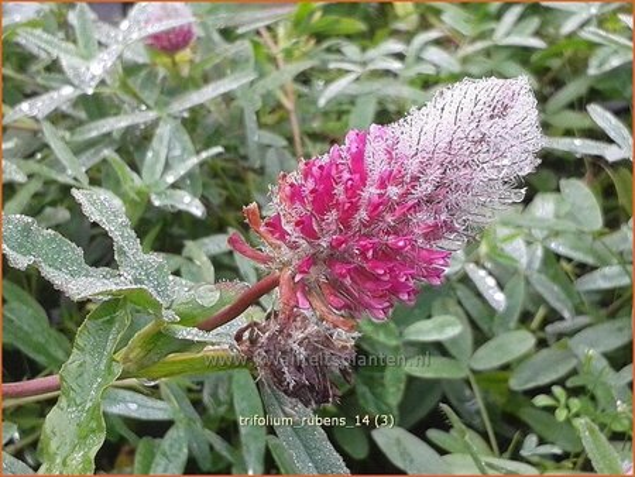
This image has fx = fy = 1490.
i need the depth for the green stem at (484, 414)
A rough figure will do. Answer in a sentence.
I'd estimate 39 cm.
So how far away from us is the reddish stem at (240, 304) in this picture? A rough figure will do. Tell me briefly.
Around 30 cm.
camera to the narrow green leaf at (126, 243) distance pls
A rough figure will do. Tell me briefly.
Depth: 30 cm.
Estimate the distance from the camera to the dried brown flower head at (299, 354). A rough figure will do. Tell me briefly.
Roughly 31 cm from the viewpoint.
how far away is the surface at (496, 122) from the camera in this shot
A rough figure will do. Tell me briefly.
29 cm.
